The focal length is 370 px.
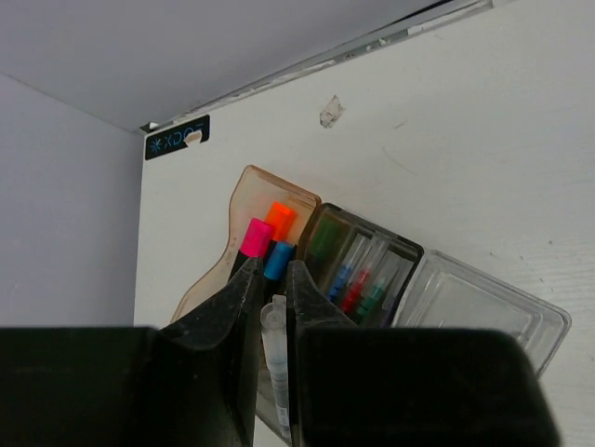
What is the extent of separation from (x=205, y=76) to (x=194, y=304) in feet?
0.835

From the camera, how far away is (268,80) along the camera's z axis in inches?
16.10

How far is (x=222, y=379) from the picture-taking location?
2.01 inches

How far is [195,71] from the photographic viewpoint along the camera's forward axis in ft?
1.316

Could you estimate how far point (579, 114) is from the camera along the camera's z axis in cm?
25.2

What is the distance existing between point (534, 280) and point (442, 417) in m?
0.268

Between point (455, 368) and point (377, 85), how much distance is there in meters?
0.339

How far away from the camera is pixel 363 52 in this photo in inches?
13.71

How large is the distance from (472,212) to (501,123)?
2.84 inches

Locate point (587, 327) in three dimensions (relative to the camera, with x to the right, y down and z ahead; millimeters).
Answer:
(188, 64, 229)

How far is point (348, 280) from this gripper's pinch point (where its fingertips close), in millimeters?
163

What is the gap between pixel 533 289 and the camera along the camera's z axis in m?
0.247

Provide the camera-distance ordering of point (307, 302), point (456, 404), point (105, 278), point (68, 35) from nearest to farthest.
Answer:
point (456, 404), point (307, 302), point (68, 35), point (105, 278)

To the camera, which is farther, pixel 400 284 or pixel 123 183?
pixel 123 183

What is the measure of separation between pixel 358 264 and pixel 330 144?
118 mm

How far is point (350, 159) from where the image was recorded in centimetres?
33.2

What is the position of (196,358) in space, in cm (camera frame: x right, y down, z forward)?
(-1.1, 1.6, 4.4)

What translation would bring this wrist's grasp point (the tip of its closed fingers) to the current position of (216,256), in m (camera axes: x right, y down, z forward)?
(-0.074, 0.015, 0.239)

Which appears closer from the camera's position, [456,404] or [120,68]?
[456,404]

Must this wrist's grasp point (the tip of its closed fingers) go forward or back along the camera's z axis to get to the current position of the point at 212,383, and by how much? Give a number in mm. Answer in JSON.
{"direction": "back", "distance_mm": 98}

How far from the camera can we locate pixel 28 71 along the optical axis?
384 mm

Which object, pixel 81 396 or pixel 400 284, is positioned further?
pixel 400 284

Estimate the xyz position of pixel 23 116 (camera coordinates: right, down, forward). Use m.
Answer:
(-0.294, -0.121, 0.398)

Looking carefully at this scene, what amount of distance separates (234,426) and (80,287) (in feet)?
1.402

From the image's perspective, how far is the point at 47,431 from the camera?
0.029 m

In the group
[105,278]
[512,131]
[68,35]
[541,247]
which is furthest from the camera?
[105,278]

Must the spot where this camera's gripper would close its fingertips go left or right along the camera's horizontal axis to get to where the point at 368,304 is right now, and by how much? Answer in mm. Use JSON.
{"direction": "right", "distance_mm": 67}
